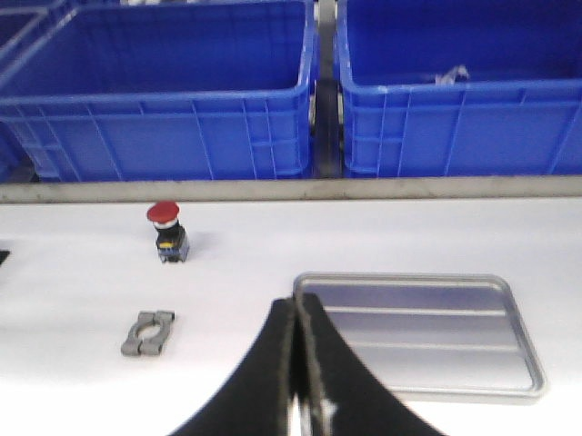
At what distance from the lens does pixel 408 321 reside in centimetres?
47.0

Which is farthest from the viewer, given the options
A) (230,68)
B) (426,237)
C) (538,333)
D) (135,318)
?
(230,68)

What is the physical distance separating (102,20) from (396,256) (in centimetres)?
65.5

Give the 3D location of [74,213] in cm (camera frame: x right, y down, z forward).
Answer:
(-31.7, 0.8, 66.8)

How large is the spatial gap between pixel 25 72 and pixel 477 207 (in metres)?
0.66

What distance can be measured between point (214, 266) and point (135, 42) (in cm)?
49.4

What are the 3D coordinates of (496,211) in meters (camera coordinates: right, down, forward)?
(0.278, 0.005, 0.604)

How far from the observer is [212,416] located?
0.218ft

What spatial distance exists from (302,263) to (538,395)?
27.2 cm

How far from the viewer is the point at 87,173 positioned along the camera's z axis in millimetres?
667

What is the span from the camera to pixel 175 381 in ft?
1.43

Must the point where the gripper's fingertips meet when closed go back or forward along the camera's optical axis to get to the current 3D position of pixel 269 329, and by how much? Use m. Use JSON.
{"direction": "back", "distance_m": 0.022}

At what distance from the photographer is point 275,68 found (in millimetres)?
837

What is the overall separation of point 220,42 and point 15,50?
12.77 inches

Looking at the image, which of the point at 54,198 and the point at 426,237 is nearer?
the point at 426,237

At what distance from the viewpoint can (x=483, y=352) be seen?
1.421 ft

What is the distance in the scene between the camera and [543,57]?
2.585 feet

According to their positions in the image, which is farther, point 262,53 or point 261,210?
point 262,53

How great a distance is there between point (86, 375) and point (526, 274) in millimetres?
483

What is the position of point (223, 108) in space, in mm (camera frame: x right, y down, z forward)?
(-81, -124, 562)

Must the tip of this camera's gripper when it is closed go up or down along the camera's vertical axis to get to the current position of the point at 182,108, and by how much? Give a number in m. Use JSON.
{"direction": "up", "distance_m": 0.157}

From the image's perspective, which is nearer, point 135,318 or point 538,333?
point 538,333

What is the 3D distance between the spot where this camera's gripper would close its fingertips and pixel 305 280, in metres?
0.41

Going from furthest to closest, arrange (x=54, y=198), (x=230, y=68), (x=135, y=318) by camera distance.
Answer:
(x=230, y=68) → (x=54, y=198) → (x=135, y=318)

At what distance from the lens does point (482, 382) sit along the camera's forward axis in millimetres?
410

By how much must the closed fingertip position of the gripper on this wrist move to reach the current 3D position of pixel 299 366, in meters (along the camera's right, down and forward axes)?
(-0.001, 0.000, -0.026)

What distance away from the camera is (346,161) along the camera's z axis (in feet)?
2.08
